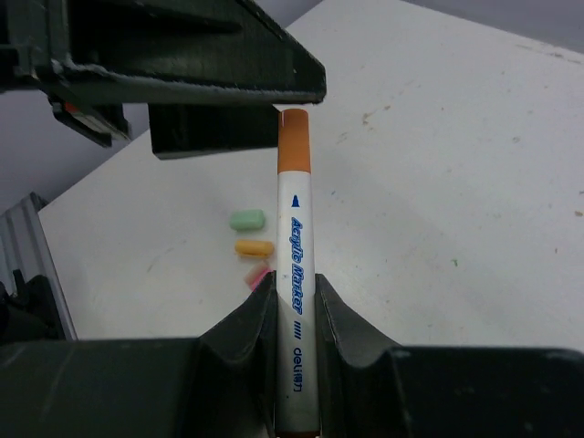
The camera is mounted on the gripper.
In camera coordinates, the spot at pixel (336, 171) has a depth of 17.9 inches.
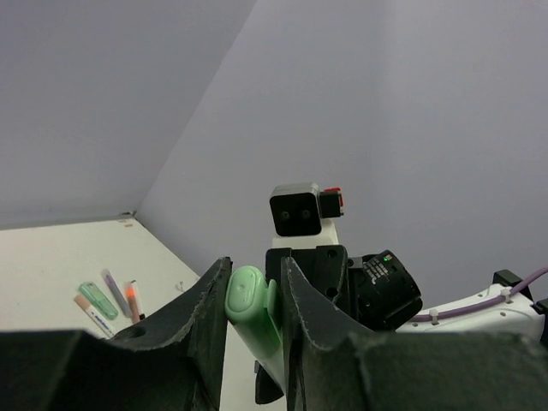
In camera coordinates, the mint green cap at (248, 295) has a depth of 4.7 inches.
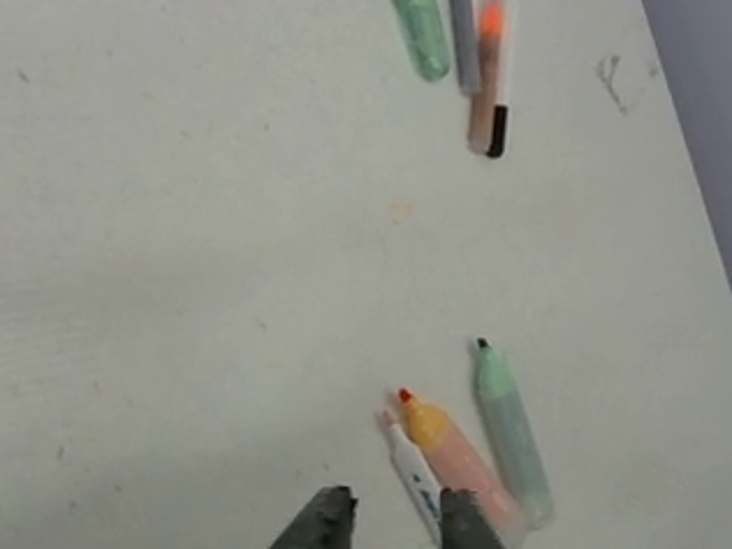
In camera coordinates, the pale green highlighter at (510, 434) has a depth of 18.0 inches.
